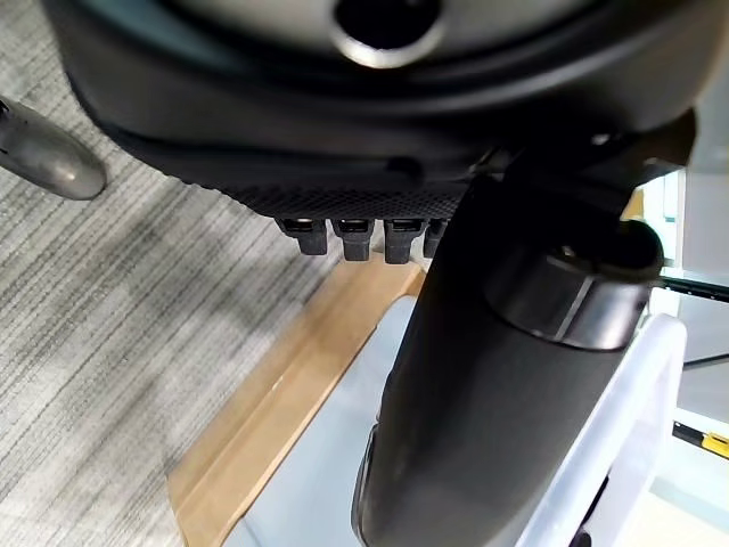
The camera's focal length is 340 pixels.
The surface at column 531, row 488 and the surface at column 124, row 209 are 522 mm apart.
Of the surface at column 124, row 209 and the surface at column 203, row 326, the one nearer the lens is the surface at column 124, row 209.
Between the surface at column 531, row 488 and the surface at column 158, row 237, the one that comes first in depth is the surface at column 531, row 488.
